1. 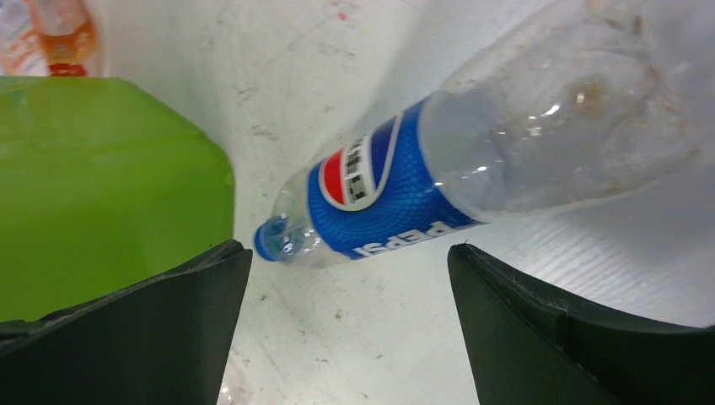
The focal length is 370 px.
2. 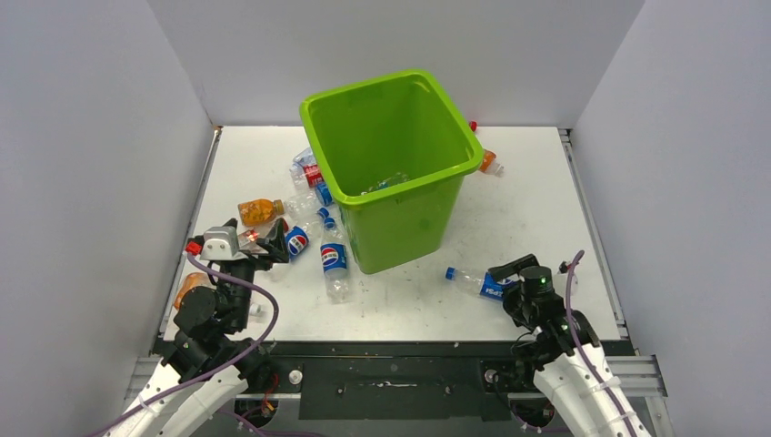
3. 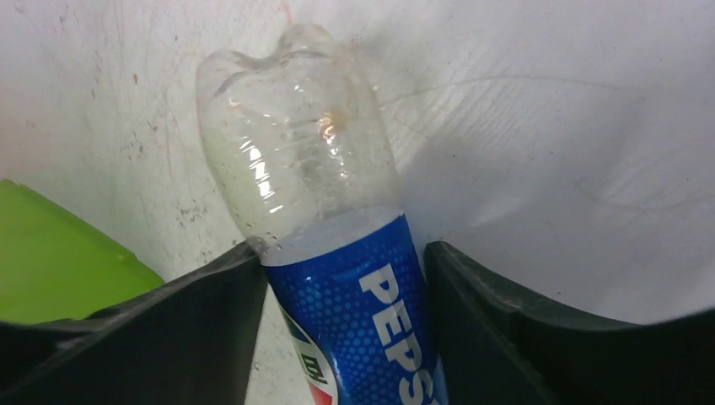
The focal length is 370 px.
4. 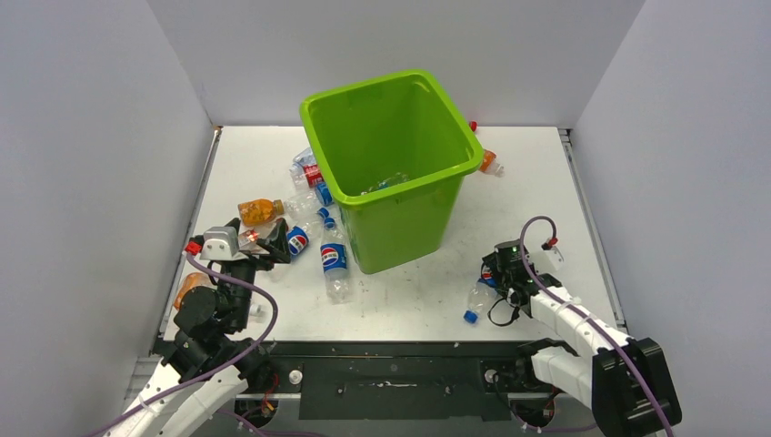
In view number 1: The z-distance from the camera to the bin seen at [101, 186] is 236 millimeters.
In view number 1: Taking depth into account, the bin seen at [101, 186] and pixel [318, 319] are 182 millimeters apart.
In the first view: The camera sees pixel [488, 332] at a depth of 106 millimeters.
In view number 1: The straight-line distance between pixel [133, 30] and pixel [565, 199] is 394 millimeters.
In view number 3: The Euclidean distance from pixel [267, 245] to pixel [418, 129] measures 72 millimeters.
